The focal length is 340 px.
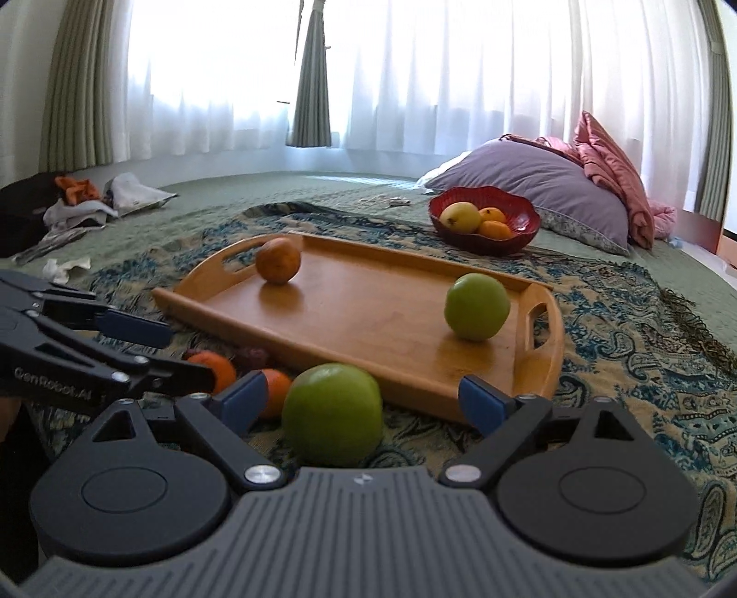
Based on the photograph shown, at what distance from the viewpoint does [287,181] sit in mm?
1395

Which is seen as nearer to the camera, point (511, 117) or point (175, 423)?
point (175, 423)

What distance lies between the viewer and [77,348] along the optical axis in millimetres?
109

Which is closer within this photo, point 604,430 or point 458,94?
point 604,430

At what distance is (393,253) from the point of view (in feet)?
1.477

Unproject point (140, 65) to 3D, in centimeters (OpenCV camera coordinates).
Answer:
(-81.4, -83.2, 84.0)

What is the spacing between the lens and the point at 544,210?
2.736 feet

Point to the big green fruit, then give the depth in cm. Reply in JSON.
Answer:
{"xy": [333, 414], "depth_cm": 16.1}

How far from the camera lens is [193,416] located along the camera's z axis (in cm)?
7.5

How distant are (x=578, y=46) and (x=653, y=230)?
1049mm

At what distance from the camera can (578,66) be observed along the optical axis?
112.7 centimetres

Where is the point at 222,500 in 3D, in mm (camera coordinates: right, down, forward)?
(-24, 36, 47)

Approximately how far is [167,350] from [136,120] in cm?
115.8

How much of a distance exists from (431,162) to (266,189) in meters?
0.928

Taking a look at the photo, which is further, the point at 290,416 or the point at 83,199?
the point at 83,199

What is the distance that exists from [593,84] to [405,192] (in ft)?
3.696

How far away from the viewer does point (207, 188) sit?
1121 mm

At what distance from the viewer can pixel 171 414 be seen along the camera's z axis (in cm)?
8.0
